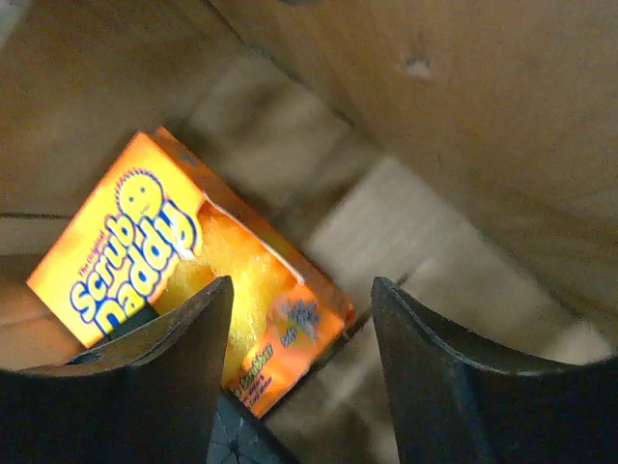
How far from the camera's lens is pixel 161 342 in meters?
0.09

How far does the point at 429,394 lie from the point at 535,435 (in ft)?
0.11

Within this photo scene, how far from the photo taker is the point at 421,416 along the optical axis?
0.290ft

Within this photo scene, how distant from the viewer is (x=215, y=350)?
121 millimetres

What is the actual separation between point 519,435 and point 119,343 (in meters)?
0.08

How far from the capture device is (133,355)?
0.253 ft

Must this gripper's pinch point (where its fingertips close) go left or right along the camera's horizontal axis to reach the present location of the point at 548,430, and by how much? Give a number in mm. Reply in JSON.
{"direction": "right", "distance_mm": 33}

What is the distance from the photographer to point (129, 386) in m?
0.06

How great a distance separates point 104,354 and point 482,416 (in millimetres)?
73

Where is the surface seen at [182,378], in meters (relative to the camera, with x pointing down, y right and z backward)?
(0.034, -0.029, -0.089)

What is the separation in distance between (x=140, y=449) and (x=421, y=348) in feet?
0.20

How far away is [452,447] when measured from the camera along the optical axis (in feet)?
0.23

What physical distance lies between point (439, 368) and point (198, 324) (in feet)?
0.20

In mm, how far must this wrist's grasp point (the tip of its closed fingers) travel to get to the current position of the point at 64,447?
103

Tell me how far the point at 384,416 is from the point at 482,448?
0.19 meters

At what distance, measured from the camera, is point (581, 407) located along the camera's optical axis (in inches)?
1.65

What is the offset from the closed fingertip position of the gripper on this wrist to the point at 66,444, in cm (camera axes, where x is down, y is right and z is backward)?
(0.8, -3.1, 9.7)

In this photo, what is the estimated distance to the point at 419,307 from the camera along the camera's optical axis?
11.0 centimetres

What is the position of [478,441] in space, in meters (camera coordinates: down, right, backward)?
(0.035, 0.029, -0.063)

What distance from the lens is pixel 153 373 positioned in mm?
72

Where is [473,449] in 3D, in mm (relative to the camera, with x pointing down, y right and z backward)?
(38, 29, -65)
